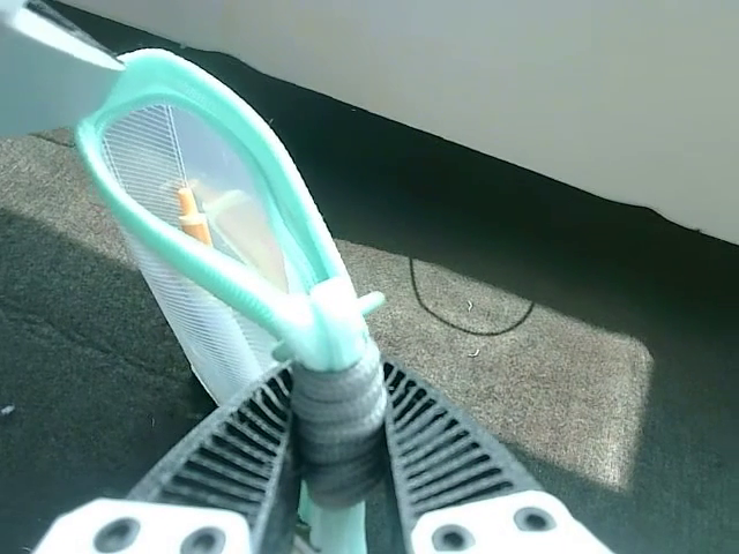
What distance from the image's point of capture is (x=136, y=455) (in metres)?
0.29

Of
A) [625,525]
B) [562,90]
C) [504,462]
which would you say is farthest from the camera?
[562,90]

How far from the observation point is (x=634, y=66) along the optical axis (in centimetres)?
36.6

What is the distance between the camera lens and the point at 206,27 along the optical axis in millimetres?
488

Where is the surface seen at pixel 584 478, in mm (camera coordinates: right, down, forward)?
(130, 124, 311)

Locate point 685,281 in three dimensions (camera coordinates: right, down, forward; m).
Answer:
(0.248, 0.010, 0.407)

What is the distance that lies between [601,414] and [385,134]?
29.3 cm

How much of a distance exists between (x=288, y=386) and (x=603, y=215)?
39.7cm

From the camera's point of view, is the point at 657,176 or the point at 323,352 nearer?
the point at 323,352

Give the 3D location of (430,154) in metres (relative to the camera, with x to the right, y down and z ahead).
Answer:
(0.059, -0.103, 0.470)

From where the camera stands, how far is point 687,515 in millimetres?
303

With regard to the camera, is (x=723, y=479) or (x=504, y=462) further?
(x=723, y=479)

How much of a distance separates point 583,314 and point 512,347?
0.07 meters

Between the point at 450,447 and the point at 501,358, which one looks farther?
the point at 501,358

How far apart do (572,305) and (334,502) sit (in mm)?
321

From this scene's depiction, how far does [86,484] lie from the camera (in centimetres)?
27.6

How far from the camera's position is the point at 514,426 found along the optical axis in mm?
326

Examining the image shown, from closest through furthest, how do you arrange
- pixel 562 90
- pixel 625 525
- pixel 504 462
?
pixel 504 462
pixel 625 525
pixel 562 90

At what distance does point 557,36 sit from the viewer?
37.3 cm

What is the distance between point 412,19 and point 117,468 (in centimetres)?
36.5

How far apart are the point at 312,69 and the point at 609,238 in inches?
11.55

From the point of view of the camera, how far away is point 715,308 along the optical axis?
0.40m

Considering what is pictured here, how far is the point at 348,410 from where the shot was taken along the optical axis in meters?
0.10
